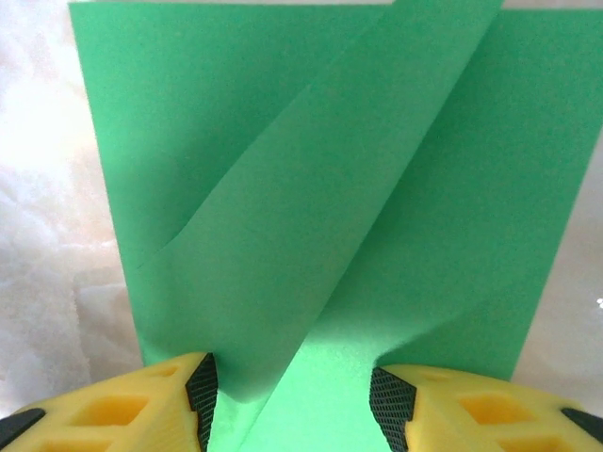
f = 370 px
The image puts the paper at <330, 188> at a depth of seven centimetres.
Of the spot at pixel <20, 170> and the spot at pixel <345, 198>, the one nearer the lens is the spot at pixel <345, 198>.
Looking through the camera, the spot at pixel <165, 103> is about seven centimetres away.
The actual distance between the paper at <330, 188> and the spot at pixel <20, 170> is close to eight centimetres.
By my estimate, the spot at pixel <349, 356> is eight centimetres from the camera.
